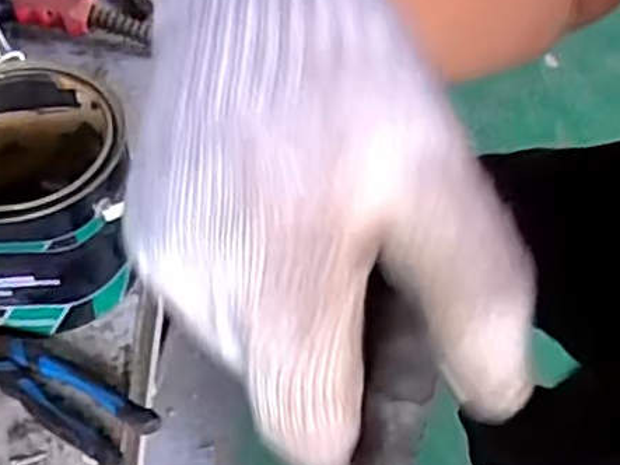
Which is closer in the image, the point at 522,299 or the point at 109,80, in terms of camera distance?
the point at 522,299

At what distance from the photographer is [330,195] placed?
0.675ft

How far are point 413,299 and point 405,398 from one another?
0.03 metres

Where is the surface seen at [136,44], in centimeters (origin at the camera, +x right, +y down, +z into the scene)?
(-18.5, -20.0, 90.8)

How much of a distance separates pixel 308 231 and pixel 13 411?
1.688 feet

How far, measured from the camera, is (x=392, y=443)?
0.724 feet

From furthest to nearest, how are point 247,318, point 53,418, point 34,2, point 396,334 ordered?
point 34,2 > point 53,418 > point 396,334 > point 247,318

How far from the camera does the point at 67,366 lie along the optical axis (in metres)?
0.67

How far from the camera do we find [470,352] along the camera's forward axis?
0.727 feet

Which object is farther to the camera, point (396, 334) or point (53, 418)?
point (53, 418)

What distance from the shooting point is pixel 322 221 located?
20.6 cm

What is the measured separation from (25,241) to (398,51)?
1.458 ft

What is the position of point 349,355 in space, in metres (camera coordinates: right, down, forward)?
(0.009, 0.030, 0.215)

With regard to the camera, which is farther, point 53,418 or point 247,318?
point 53,418

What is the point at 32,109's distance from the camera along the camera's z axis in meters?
0.70

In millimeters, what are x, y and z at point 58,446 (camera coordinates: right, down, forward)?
(-185, 157, 636)

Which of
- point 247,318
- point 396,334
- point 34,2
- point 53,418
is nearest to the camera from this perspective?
point 247,318

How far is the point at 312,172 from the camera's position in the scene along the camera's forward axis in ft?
0.67

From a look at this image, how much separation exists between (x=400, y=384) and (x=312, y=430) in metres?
0.03

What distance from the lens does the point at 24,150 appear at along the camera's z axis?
0.73m

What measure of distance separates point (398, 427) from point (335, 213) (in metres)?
0.06

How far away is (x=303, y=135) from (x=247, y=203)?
21mm

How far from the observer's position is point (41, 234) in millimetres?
594
